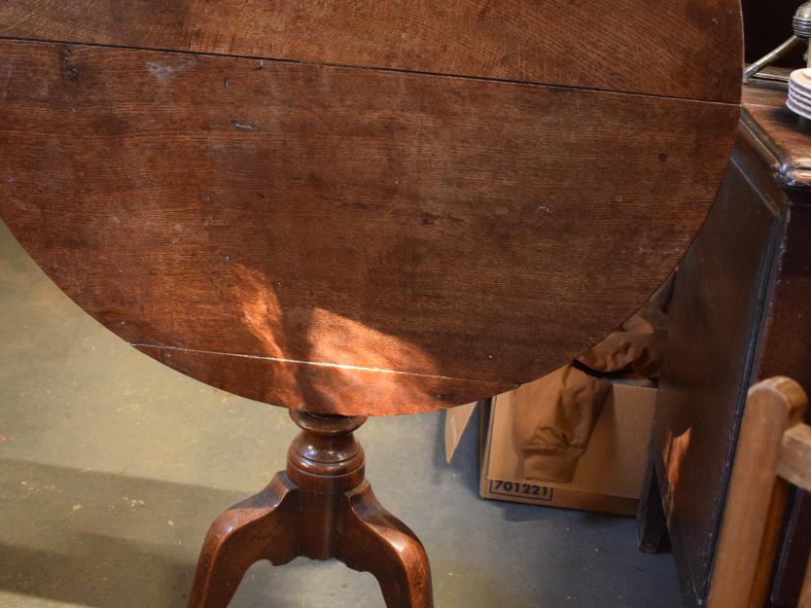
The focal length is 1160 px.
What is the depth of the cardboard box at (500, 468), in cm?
205.1
